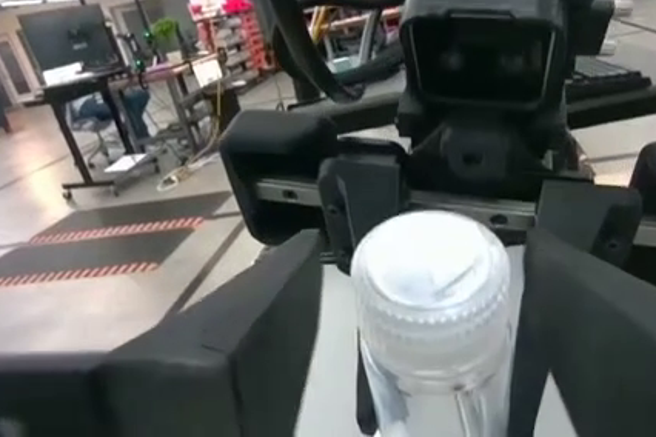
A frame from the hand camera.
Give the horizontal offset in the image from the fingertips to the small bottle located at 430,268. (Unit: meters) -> Right by 0.001 m.
